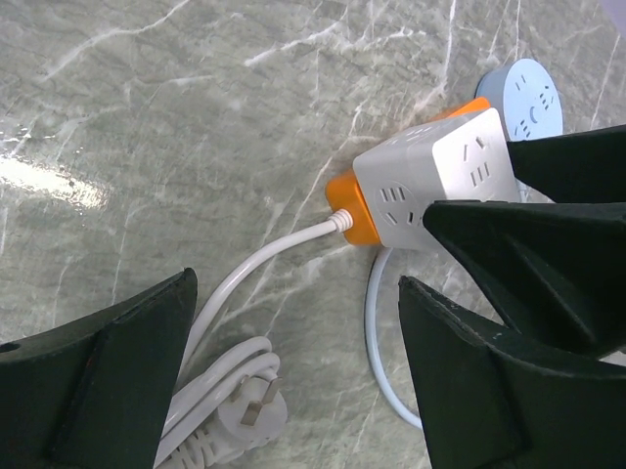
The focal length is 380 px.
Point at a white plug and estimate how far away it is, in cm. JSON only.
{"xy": [451, 158], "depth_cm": 18.1}
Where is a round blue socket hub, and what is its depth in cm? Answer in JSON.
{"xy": [520, 90], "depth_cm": 33.0}
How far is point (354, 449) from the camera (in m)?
0.262
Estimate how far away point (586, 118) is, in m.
0.460
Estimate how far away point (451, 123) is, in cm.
19.7
